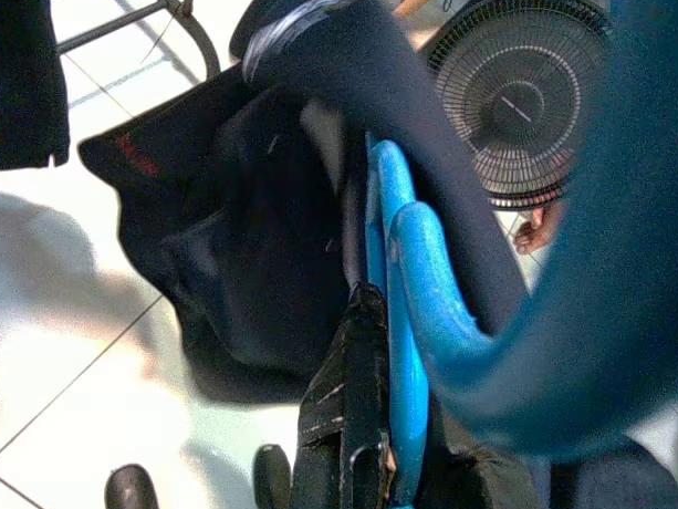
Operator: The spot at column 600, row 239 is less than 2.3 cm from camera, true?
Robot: no
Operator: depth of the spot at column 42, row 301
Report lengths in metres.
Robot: 0.650 m
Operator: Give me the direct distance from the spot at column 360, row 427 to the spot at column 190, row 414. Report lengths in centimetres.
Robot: 69.8 cm
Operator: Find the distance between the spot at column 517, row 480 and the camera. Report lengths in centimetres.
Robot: 6.3 cm
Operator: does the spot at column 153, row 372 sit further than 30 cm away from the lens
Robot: yes
